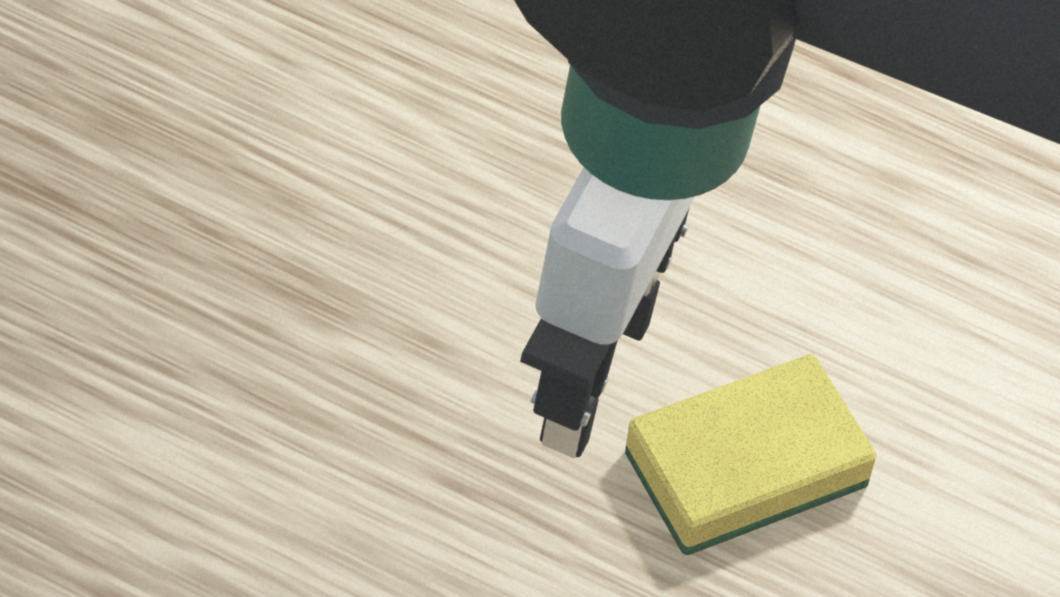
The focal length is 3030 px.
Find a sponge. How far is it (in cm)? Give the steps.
Position in the image: (749, 454)
Endpoints: (647, 492), (851, 414)
Apparent size = sqrt((851 - 647)**2 + (492 - 414)**2) = 218 px
Physical size ~ 9.5 cm
Distance from the camera = focal length * physical size / apparent size = 3030 * 9.5 / 218 = 132.0 cm
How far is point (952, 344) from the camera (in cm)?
136.4
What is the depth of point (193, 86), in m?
1.426
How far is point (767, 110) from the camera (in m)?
1.439
